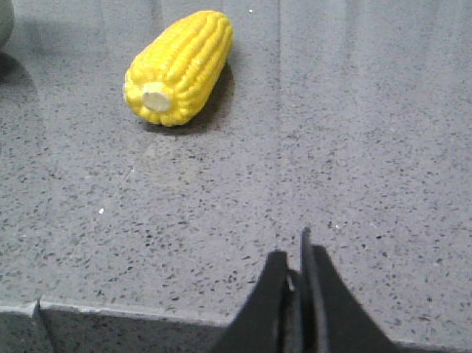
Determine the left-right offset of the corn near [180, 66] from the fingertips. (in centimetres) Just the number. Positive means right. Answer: -7
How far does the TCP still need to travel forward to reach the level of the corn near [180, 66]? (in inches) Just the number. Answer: 7
